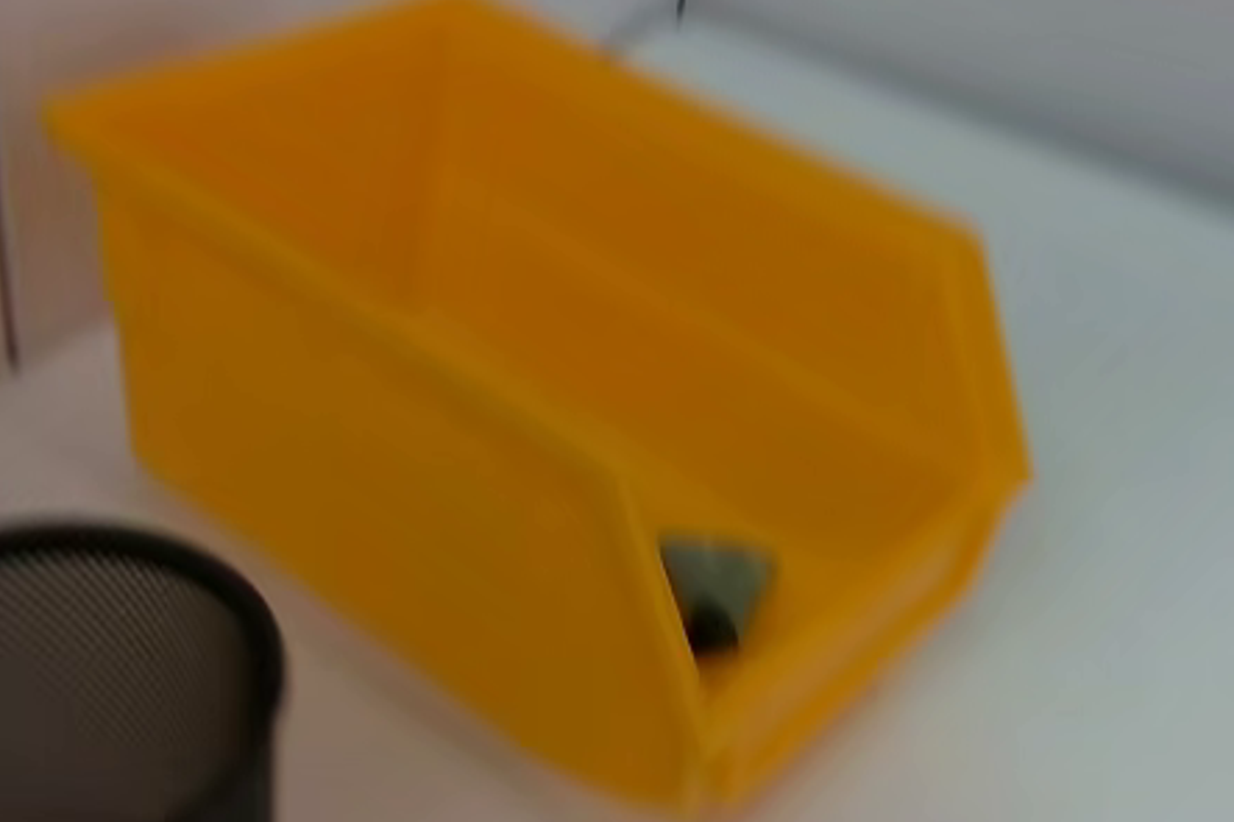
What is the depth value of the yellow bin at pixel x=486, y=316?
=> 53.9 centimetres
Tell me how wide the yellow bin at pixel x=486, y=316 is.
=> 16.6 centimetres
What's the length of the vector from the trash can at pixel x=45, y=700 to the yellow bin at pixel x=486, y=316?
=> 22.7 centimetres
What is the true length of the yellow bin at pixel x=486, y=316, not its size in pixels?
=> 24.2 centimetres
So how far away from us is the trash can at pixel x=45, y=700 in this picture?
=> 34.1 centimetres
